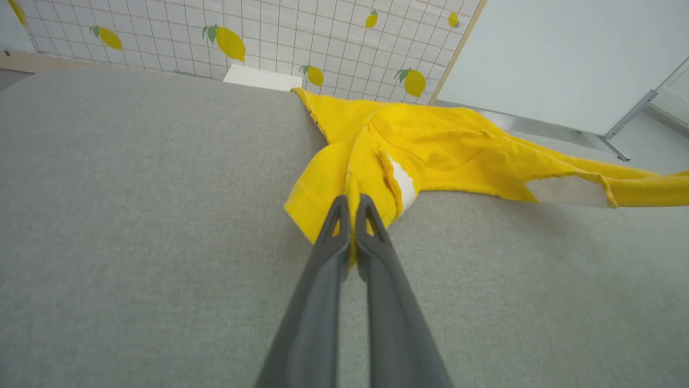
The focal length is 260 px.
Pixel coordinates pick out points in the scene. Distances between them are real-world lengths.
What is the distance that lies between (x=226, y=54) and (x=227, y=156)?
67.1 cm

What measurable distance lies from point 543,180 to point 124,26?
3.285 feet

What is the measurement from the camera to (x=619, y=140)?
4.044 ft

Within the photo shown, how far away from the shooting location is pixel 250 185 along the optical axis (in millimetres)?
233

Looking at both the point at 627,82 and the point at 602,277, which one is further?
the point at 627,82

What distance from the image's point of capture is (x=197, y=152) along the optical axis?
0.806 feet

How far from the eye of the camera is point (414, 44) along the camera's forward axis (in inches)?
30.86

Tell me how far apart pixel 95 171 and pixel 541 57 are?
1367 mm

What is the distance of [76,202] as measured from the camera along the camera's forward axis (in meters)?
0.189

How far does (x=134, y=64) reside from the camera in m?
0.761

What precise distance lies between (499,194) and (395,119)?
148 mm

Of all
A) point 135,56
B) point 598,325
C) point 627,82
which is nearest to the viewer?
point 598,325

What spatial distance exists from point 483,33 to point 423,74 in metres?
0.317

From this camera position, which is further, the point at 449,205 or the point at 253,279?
the point at 449,205

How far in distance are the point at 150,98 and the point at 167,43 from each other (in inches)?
23.77

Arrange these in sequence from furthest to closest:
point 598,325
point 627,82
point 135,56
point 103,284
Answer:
1. point 627,82
2. point 135,56
3. point 598,325
4. point 103,284

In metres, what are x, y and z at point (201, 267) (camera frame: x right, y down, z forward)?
(-0.097, 0.057, 0.179)

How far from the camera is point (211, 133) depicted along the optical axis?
0.267m

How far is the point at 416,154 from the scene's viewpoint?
10.97 inches

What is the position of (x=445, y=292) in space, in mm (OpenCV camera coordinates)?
(83, 87, 207)

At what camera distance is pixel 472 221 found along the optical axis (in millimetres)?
266

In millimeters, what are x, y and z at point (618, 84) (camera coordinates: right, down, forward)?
(1247, -448, 1110)
